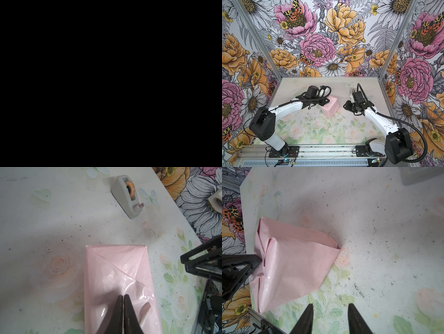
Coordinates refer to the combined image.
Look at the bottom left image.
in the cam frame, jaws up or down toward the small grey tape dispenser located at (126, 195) Up
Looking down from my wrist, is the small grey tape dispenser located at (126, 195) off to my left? No
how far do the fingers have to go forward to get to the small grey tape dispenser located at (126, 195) 25.7 centimeters
